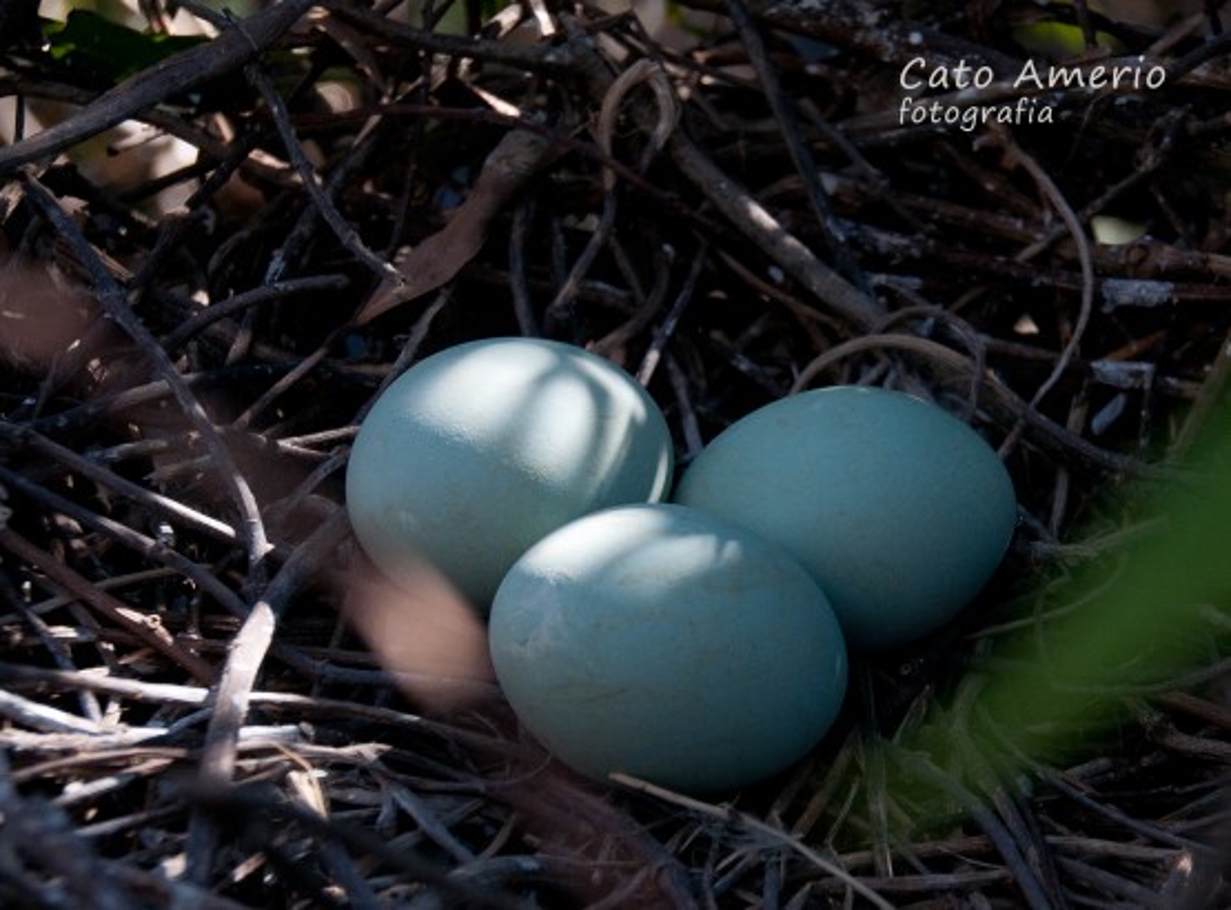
In this image, the depth of the egg at (x=666, y=651) is roughly 29.5 cm.
Measured in 3D, the distance from pixel (x=923, y=575) to the dry plant stem at (x=160, y=365) is 11.0 cm.
Relative to the camera, pixel (x=548, y=780) sits at a depth of 30.9 cm.
The range from the camera to the dry plant stem at (x=160, y=365) is 33.2 cm.
The camera sees pixel (x=1008, y=593) at a depth of 34.3 cm.
Of pixel (x=923, y=575) and pixel (x=992, y=92), the one in front from the camera's view is pixel (x=923, y=575).
